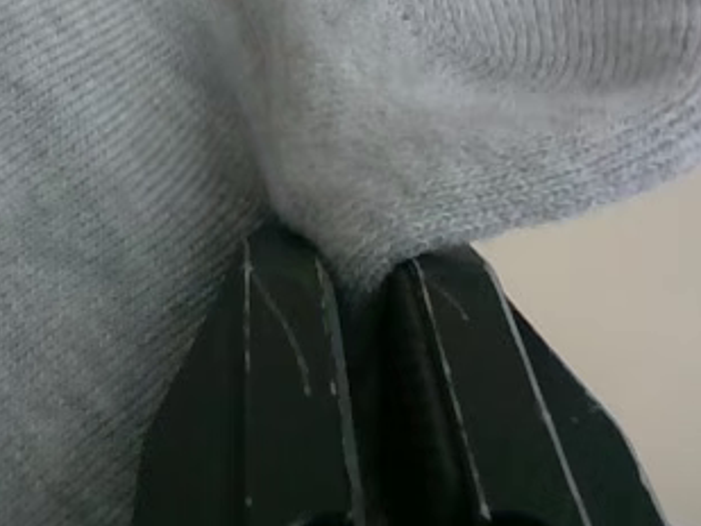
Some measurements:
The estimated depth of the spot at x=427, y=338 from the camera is 7.0 cm.
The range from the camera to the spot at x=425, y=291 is 7.2 cm.
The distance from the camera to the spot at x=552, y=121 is 8.7 cm.
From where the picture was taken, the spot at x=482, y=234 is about 8.0 cm away.
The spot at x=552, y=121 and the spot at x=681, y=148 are 1.4 cm apart.
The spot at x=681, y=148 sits 9.1 cm from the camera.
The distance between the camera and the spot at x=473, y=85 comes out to 9.0 cm.
